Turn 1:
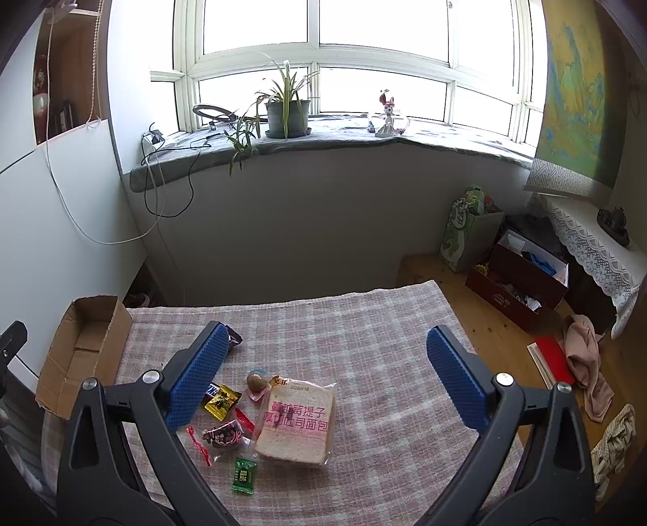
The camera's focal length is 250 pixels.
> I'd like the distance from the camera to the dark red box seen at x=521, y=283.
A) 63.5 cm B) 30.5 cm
A
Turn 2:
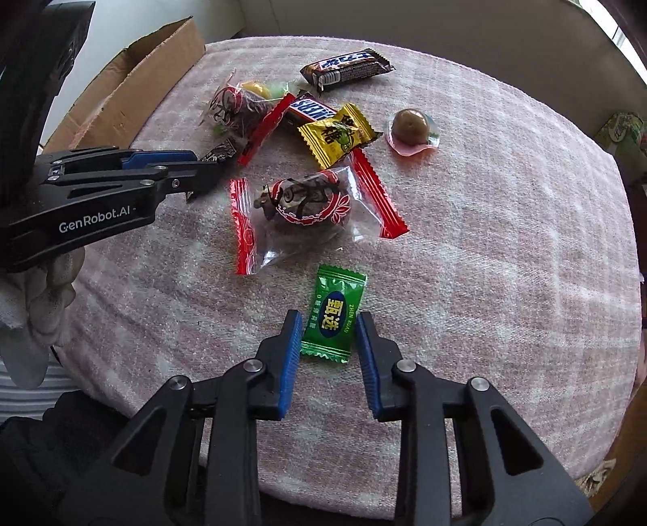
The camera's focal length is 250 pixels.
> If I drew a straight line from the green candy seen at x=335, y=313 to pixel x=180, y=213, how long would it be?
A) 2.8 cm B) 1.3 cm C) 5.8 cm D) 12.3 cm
D
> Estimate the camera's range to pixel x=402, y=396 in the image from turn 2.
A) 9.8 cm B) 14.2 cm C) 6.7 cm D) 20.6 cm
C
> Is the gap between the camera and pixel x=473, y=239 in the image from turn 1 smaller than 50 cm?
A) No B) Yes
A
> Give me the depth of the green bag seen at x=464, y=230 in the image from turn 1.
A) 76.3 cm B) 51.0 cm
A
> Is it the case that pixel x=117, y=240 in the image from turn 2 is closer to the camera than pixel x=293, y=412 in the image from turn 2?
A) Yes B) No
B
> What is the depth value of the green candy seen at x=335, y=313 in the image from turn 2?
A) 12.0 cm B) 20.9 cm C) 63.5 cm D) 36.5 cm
A
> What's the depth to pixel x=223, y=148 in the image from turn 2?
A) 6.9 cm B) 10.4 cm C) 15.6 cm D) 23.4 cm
C
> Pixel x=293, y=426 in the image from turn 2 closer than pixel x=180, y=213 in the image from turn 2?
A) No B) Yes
B
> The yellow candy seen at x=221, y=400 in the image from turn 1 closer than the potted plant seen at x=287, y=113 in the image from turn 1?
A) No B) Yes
B
